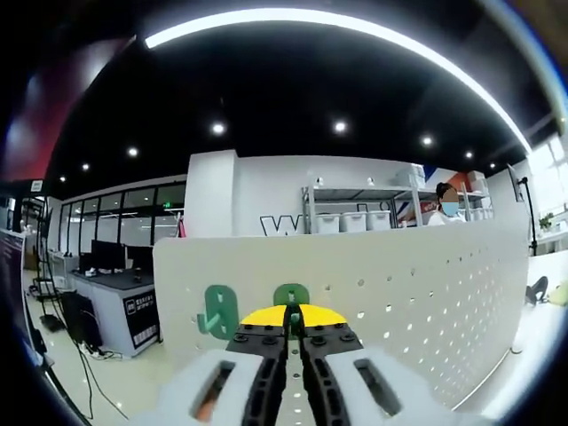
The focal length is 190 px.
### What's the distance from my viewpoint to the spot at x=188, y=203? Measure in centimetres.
230.0 cm

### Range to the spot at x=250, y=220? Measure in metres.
2.582 m

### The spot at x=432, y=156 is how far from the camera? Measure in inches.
117.3 in

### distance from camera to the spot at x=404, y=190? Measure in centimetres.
217.8 cm

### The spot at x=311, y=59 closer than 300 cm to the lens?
yes

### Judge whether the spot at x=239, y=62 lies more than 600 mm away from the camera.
yes

